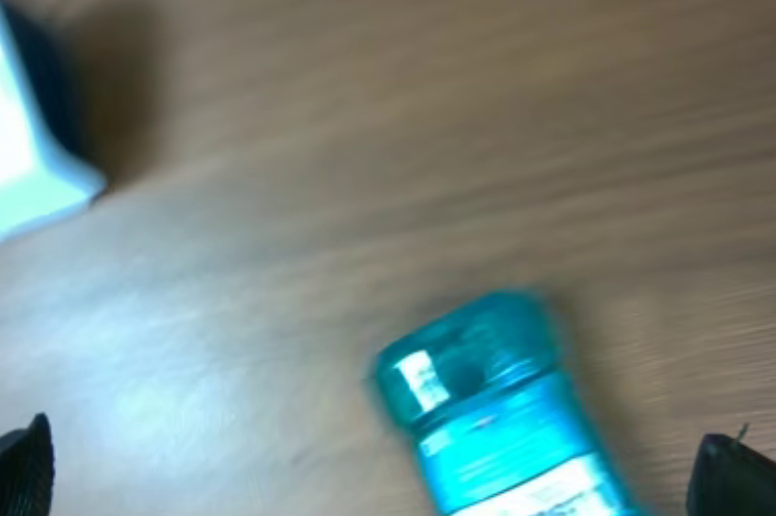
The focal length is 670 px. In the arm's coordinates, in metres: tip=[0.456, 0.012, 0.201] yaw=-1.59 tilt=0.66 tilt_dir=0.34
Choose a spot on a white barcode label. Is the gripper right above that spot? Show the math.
White barcode label: pixel (551, 510)
Spot straight below the gripper: (487, 389)
Offset right in the picture ≈ 0.023 m
Offset up in the picture ≈ -0.044 m
Picture right, in the arm's axes = (cos(yaw), sin(yaw)) = (cos(-1.59), sin(-1.59)) = (-0.019, -1.000)
Picture up, in the arm's axes = (-sin(yaw), cos(yaw)) = (1.000, -0.019)
Move = offset right × picture right + offset up × picture up = 0.023 × (-0.019, -1.000) + (-0.044) × (1.000, -0.019) = (-0.044, -0.022) m
New position = tip + move = (0.456, 0.012) + (-0.044, -0.022) = (0.412, -0.010) m
Length of the move = √((-0.044)² + (-0.022)²) = 0.049 m
Lined up (within 0.02 m)? 0.049 ≥ 0.02, so no
